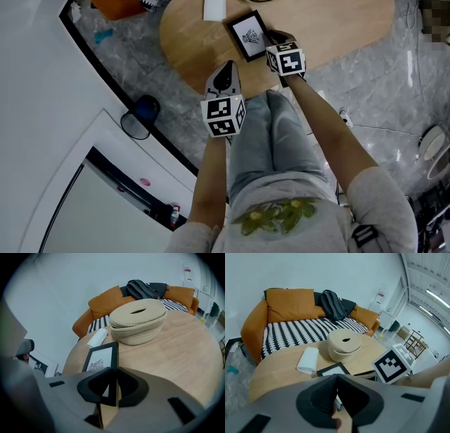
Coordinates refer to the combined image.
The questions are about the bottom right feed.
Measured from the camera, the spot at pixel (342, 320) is 1011 mm away.
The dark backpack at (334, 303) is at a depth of 900 mm.
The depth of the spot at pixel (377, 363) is 152 mm.
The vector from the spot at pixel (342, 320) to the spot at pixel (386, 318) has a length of 2218 mm.
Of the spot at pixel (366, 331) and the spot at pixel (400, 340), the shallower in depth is the spot at pixel (366, 331).
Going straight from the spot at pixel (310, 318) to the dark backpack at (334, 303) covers 407 mm.
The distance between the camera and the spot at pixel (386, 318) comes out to 2283 mm.
